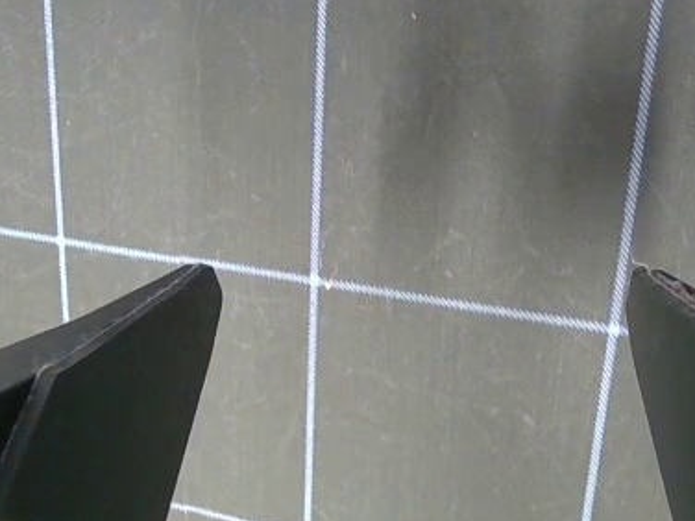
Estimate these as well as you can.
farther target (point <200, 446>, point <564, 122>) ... point <200, 446>
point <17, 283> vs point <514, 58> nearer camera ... point <514, 58>
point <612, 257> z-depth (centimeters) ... 22.0
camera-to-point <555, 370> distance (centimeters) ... 23.9
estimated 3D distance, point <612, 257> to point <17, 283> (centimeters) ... 23.8
